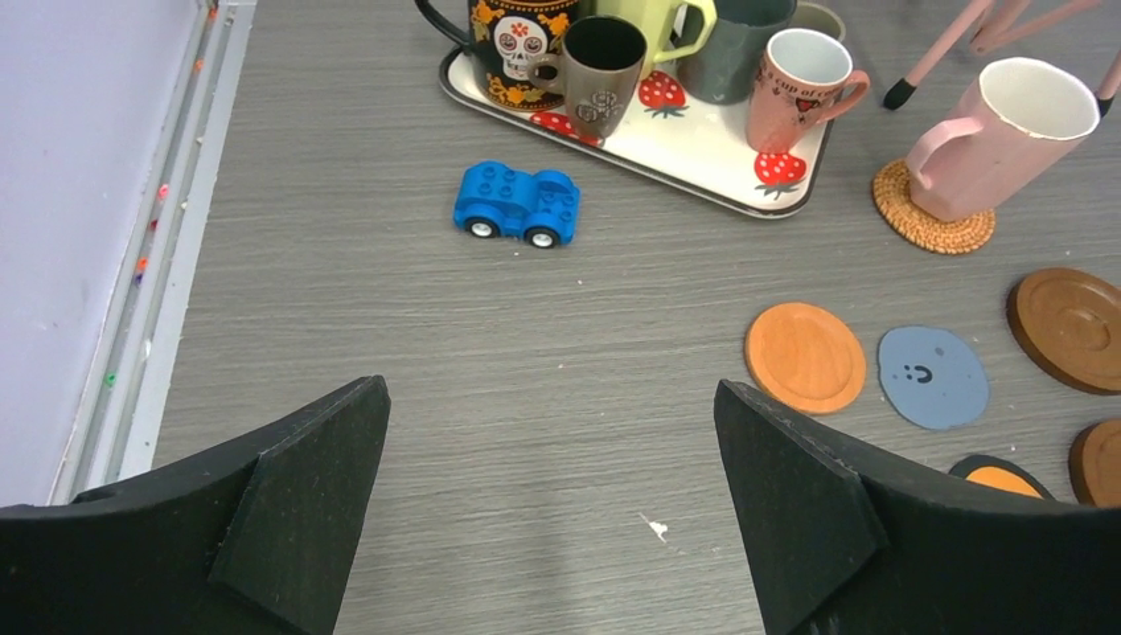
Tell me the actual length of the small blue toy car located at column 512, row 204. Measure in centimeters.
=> About 9.4 cm
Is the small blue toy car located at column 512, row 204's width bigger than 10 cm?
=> No
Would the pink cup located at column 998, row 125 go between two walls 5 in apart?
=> Yes
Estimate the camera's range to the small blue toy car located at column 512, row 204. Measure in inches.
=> About 17.1 in
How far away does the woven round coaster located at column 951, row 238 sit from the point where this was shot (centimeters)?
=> About 48.6 cm
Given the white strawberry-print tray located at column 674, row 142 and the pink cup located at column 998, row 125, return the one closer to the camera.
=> The pink cup
